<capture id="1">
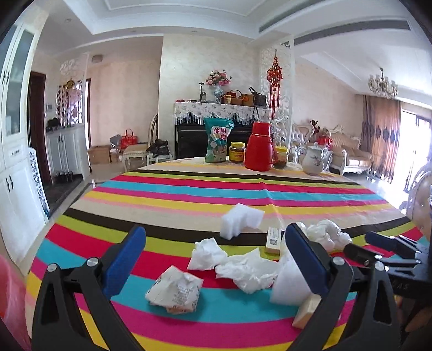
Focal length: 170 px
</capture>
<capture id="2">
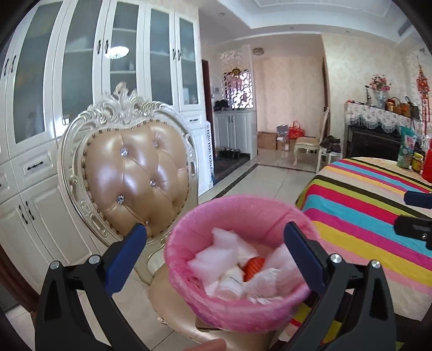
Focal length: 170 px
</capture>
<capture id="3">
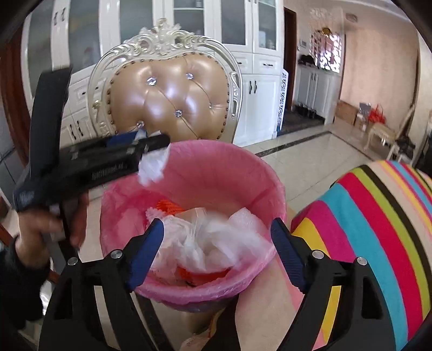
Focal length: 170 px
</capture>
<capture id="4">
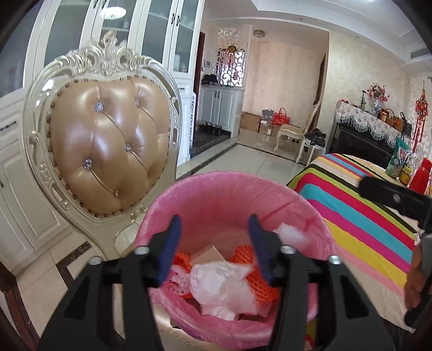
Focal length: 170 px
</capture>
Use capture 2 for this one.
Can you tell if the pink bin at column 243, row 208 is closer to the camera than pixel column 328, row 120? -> yep
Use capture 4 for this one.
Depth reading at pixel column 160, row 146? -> 51.8 cm
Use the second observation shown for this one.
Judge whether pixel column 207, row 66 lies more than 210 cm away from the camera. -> yep
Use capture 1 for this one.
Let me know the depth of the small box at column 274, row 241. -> 31.5 cm
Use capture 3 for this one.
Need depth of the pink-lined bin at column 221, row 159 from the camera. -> 28.1 cm
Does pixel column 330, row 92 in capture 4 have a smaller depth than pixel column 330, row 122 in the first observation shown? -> yep
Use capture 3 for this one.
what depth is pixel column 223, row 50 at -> 48.4 cm
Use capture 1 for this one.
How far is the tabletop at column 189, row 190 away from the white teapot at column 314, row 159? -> 62.9 cm
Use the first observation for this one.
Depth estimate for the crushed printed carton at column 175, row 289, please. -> 17.5 cm
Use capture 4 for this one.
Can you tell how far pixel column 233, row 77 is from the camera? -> 288.3 cm
